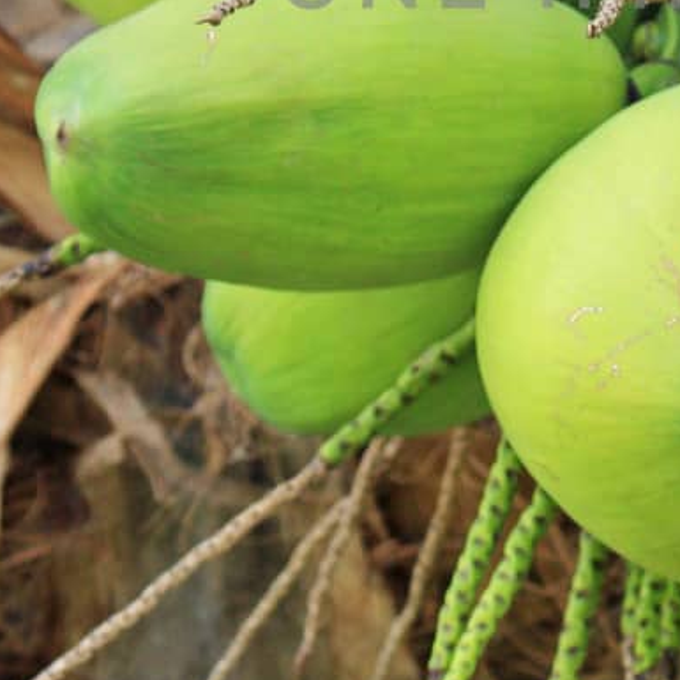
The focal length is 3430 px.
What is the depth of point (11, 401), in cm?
166.4
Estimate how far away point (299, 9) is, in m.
1.230
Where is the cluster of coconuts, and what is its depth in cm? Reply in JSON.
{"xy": [536, 152], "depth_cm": 124.9}
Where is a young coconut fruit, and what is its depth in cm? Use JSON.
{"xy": [324, 122], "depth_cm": 121.2}
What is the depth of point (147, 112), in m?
1.209
